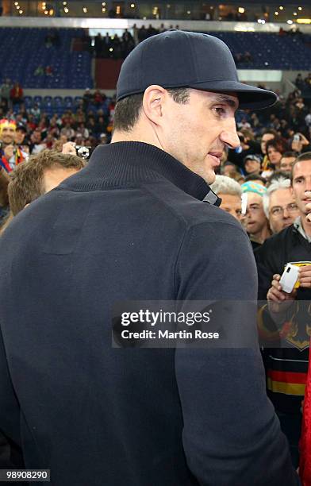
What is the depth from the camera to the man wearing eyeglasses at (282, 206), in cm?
277.0
